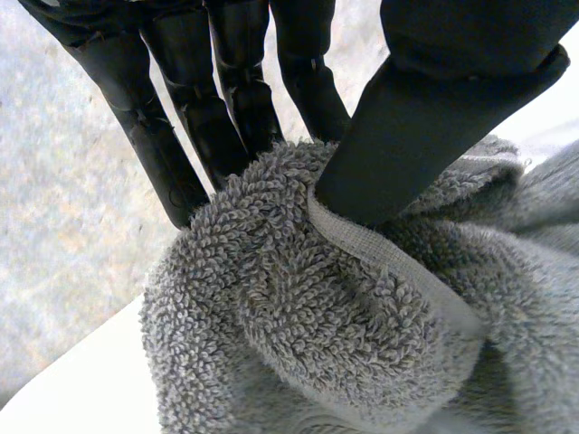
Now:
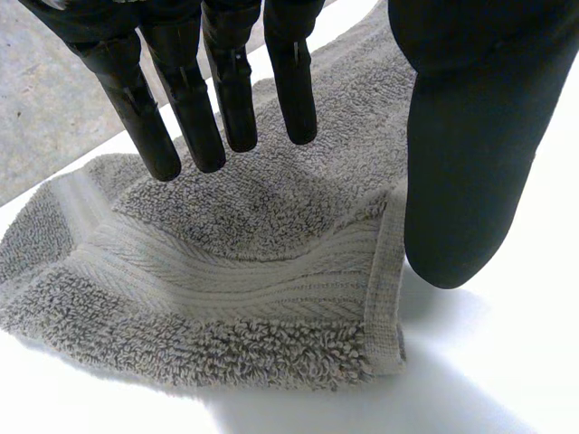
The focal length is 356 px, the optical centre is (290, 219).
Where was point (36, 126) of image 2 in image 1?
[153, 236]
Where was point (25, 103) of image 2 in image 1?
[145, 218]
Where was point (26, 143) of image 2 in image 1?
[145, 251]
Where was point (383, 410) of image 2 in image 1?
out of view
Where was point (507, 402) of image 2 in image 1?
out of view
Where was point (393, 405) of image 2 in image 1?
out of view
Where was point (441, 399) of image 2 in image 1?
out of view
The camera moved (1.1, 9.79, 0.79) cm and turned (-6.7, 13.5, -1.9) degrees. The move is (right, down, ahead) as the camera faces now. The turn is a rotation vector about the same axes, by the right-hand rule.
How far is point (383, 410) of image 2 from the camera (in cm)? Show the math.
In image 1: out of view, so can't triangulate
Estimated depth ~ 19.5 cm
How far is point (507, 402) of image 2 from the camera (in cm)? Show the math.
In image 1: out of view, so can't triangulate
Estimated depth ~ 18.5 cm
